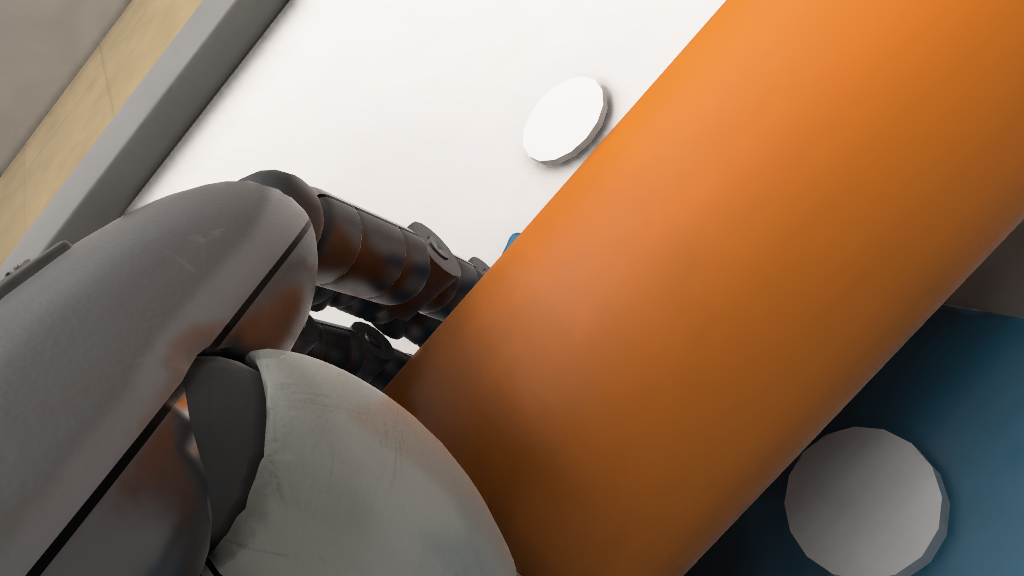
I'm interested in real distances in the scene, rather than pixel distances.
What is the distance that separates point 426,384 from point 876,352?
59 millimetres

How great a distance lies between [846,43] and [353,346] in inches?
4.43

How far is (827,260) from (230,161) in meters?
0.303

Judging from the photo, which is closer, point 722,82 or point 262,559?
point 262,559

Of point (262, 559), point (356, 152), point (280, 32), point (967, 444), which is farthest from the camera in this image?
point (280, 32)

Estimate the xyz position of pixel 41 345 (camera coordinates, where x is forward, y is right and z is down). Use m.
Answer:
(0.067, -0.037, 0.005)

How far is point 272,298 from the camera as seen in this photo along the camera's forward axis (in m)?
0.092

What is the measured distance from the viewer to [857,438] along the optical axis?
0.407 feet

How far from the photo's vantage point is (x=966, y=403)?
0.395 ft

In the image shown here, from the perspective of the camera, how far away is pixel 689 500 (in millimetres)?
106

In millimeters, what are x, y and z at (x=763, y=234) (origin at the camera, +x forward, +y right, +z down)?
(100, 30, -6)

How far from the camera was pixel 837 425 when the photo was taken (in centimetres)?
13.1

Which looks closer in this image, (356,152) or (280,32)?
(356,152)

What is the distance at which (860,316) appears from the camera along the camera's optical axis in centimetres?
10.3

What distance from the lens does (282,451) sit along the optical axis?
2.90 inches

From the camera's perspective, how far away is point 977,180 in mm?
100

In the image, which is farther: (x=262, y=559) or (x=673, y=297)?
(x=673, y=297)

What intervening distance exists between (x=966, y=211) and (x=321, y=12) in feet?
1.025

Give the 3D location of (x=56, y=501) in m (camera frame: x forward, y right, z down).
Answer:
(0.057, -0.031, 0.015)

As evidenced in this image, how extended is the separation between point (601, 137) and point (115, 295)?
15.3cm

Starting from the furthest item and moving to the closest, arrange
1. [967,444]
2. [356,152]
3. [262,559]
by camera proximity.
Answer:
[356,152]
[967,444]
[262,559]

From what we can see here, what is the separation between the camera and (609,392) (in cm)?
10.2

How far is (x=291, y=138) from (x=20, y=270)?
25.5 centimetres
